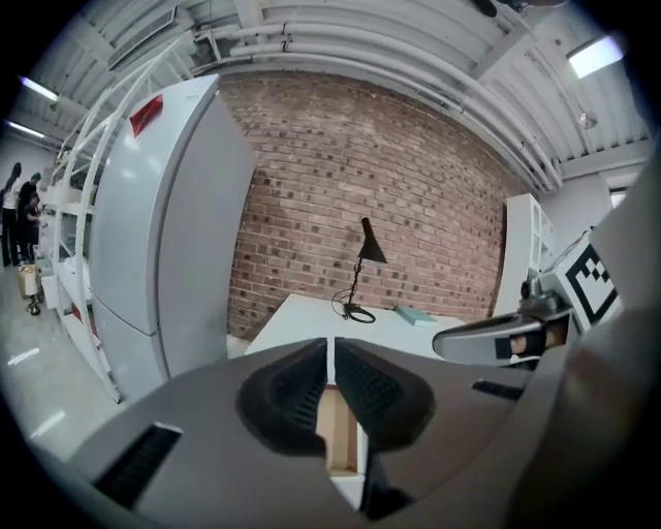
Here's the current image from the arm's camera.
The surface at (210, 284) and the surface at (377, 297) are 89.1 cm apart.
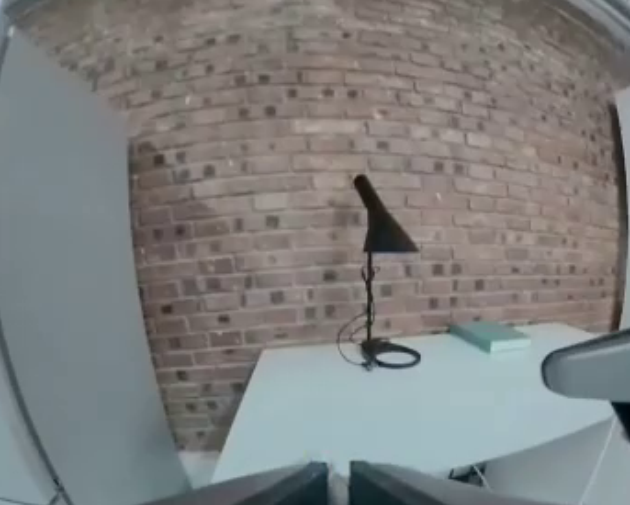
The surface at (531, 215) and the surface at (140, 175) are 137.0 cm apart.
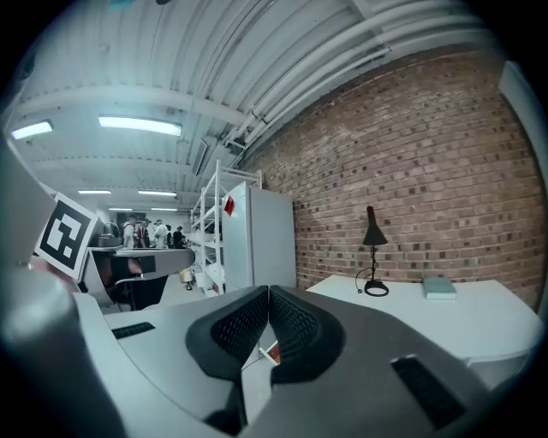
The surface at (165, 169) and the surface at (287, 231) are 313.0 cm apart.
